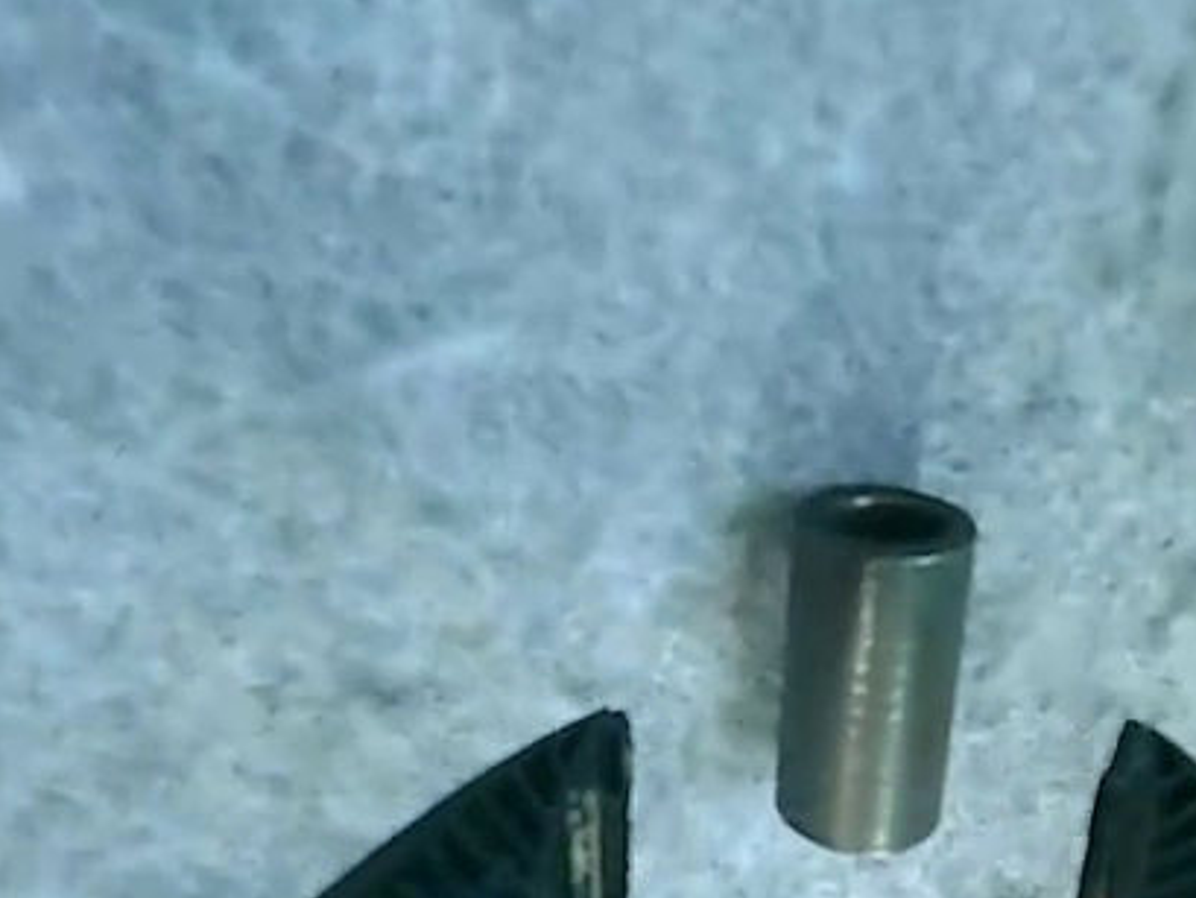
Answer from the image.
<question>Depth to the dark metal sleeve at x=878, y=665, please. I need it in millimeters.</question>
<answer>126 mm</answer>
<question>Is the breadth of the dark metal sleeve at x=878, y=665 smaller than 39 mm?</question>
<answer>yes</answer>
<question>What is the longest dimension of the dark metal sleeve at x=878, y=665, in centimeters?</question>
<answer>3.7 cm</answer>
